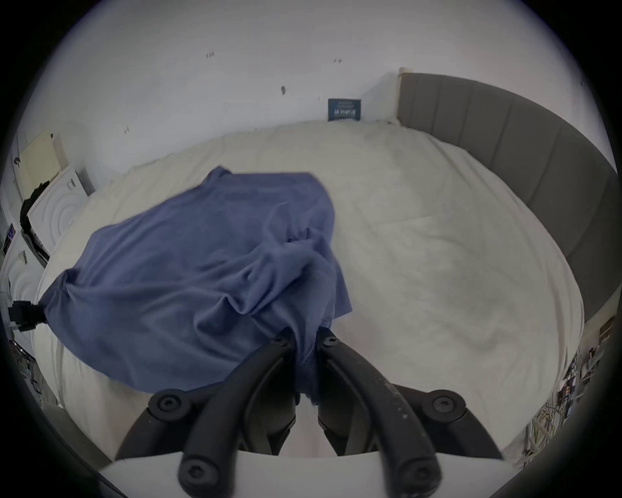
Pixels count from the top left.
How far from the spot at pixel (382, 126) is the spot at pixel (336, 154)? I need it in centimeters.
approx. 46.0 cm
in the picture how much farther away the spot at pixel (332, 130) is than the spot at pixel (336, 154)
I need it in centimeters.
approx. 18.2 cm
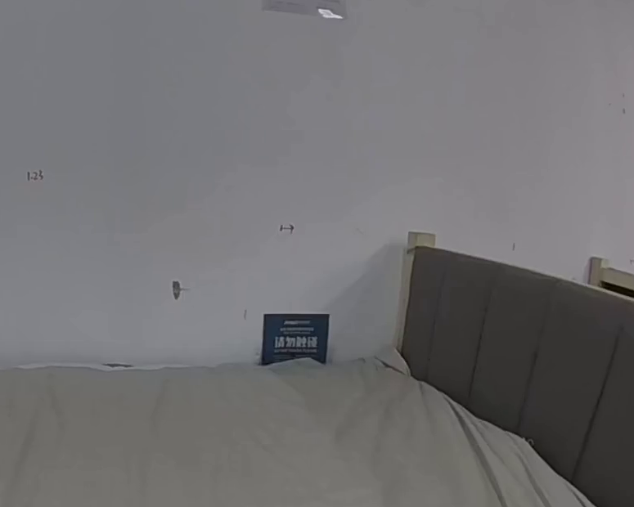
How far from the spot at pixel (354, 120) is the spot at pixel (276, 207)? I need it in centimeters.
approx. 31.6 cm
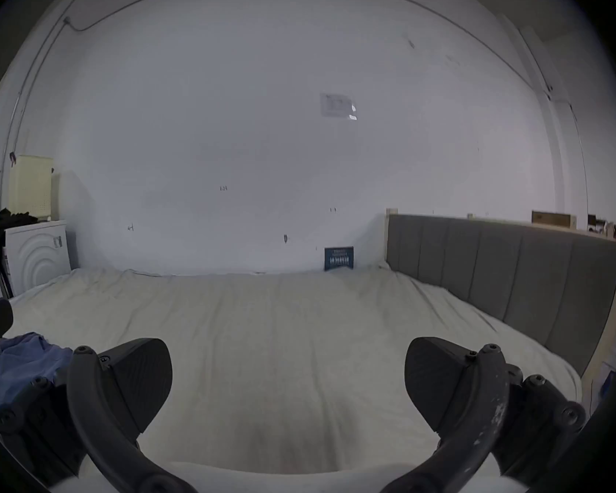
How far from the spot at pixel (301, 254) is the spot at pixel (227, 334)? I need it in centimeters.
approx. 74.2 cm
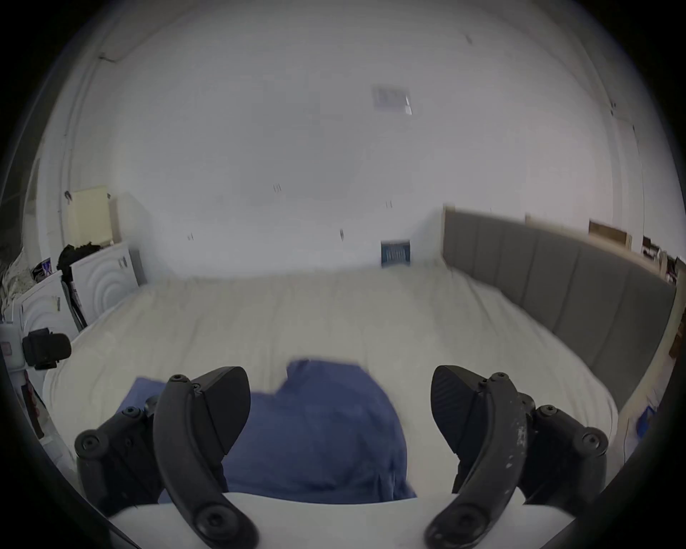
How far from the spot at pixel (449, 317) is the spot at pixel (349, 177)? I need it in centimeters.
approx. 86.0 cm
